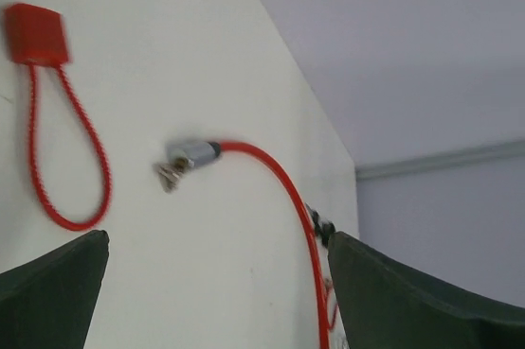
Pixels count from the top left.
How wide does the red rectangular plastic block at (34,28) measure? Roughly 1.3 in.
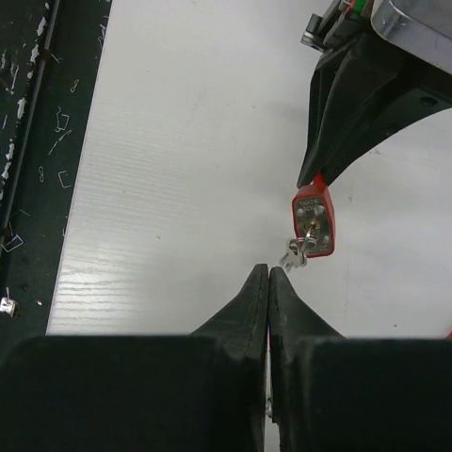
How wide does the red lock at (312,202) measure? Roughly 0.8 in.
